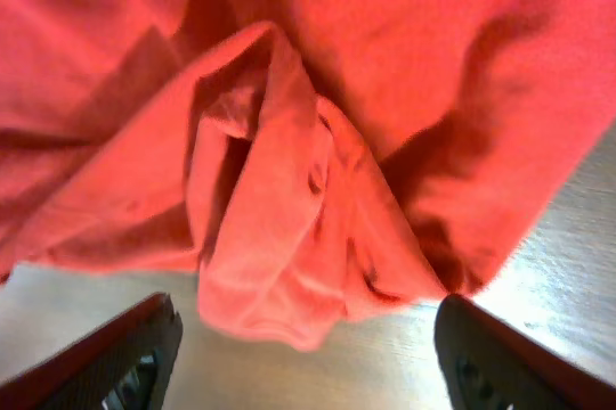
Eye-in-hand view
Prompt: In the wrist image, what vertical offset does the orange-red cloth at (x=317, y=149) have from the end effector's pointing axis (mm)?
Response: 27 mm up in the tool frame.

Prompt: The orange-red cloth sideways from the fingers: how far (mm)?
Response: 5 mm right, more or less.

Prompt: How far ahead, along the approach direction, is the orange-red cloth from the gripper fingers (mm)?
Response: Close to 79 mm.

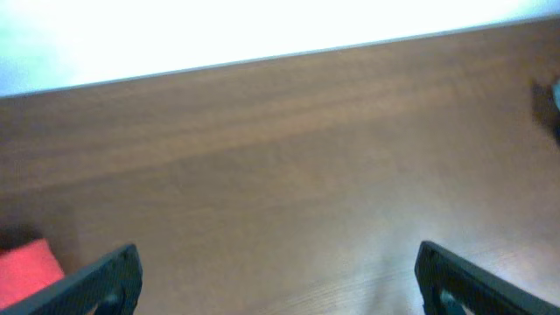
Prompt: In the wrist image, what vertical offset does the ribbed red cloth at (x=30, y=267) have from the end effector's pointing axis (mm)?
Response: 184 mm down in the tool frame.

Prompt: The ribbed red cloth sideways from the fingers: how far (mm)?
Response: 289 mm left, more or less.

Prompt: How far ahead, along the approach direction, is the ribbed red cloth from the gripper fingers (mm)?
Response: Close to 164 mm.

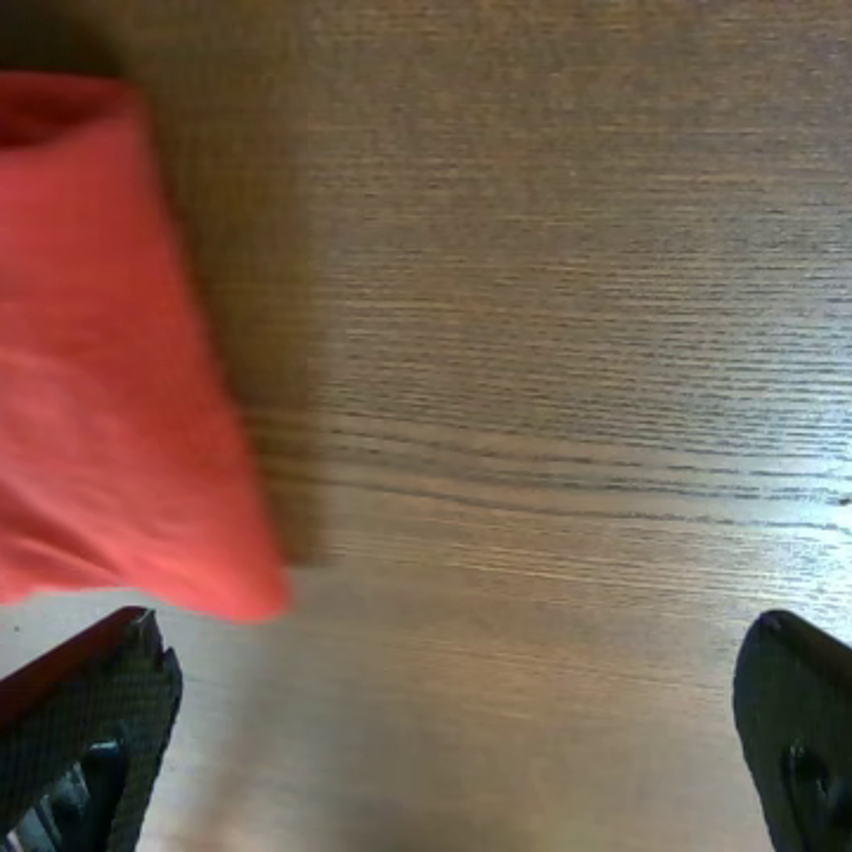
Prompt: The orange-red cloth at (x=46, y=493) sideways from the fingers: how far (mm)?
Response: 123 mm left, more or less.

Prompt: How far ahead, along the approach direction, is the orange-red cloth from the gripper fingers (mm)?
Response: Close to 127 mm.

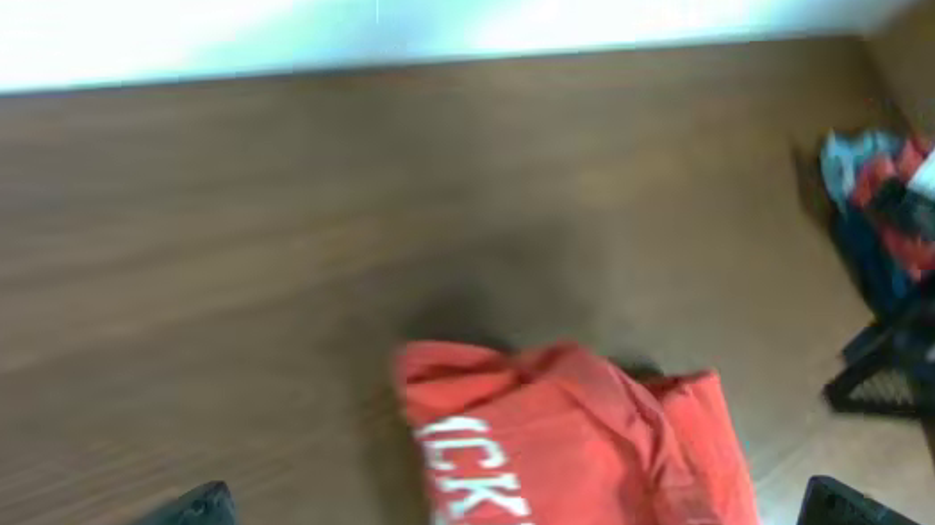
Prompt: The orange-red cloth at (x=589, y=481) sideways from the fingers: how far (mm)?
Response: 41 mm right, more or less.

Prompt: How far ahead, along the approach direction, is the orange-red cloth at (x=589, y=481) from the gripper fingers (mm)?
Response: Close to 196 mm.

